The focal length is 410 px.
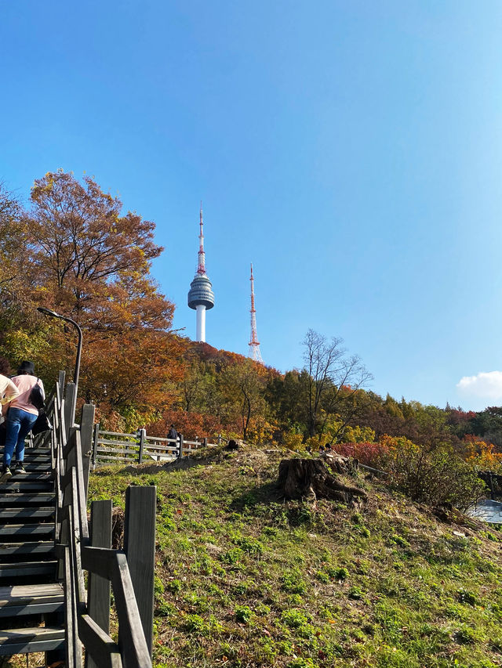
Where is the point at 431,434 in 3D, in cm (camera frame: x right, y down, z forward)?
(2101, 1172, 4791)

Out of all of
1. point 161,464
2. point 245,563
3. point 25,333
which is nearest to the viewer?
point 245,563

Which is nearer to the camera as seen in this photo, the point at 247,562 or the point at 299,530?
the point at 247,562

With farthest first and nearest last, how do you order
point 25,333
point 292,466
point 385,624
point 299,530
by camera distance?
point 25,333 > point 292,466 > point 299,530 > point 385,624

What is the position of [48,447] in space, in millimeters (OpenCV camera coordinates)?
(-4817, 2702, 9750)

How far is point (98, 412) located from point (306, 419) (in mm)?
30599

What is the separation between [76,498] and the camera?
11.6 feet

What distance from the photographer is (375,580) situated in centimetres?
696

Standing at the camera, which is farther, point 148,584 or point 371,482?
point 371,482

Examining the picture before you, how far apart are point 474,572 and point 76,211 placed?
902 inches

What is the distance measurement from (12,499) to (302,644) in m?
4.16

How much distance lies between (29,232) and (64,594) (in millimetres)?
22177

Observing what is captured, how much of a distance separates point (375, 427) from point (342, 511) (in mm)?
45108

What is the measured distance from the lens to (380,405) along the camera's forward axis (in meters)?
59.7

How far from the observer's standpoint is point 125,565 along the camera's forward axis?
1962 millimetres

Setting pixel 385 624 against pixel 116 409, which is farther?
pixel 116 409

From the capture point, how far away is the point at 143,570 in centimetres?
214

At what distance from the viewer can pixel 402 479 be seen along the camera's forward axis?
1224 cm

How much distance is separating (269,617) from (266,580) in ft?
3.21

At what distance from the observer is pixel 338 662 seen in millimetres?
4648

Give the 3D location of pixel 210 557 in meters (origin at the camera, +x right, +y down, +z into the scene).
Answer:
(-0.67, 3.73, 6.83)

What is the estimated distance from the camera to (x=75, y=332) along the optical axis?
2030 centimetres

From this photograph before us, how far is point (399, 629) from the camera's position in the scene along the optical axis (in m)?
5.50
